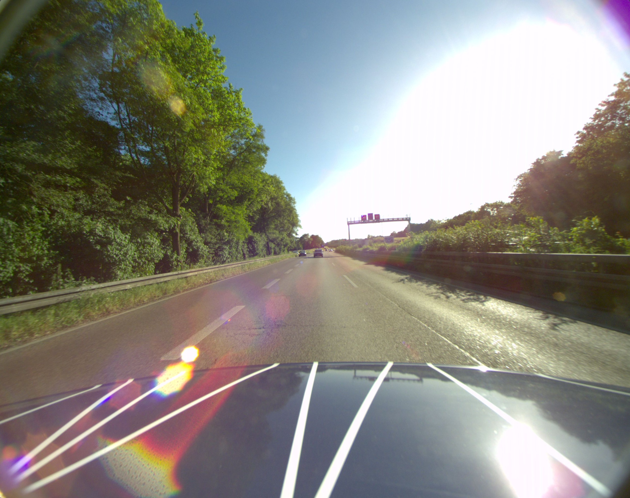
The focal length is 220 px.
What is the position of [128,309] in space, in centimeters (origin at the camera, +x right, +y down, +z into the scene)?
(-551, 170, 651)

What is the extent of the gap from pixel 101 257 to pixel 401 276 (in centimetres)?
1337

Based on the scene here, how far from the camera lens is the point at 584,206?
30112 mm

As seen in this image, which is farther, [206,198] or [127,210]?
[206,198]

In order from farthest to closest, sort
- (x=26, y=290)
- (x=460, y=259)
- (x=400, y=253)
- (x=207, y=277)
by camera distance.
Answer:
(x=400, y=253) → (x=207, y=277) → (x=460, y=259) → (x=26, y=290)

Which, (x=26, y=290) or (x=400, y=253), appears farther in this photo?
(x=400, y=253)

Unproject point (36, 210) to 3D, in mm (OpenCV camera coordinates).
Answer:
(-9221, -1360, 7302)

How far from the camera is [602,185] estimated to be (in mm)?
21590

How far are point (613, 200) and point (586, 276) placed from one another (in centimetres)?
2963

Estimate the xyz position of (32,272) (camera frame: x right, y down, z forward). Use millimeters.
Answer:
(-9259, 692, 7222)

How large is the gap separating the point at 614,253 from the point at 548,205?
47454 millimetres

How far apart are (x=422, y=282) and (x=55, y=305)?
39.0 feet

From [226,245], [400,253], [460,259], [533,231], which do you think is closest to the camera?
[533,231]

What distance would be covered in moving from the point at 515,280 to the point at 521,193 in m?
45.7

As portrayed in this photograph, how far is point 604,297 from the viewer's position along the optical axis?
4946mm

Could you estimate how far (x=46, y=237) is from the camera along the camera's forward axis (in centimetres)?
790

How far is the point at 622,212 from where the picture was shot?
24.5 meters

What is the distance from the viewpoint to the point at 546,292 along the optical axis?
595 cm

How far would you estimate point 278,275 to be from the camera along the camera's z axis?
49.0ft

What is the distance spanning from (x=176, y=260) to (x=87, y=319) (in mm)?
8180

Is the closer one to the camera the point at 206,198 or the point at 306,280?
the point at 306,280

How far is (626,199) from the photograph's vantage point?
24.1 metres

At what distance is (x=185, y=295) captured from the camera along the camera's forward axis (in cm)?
884
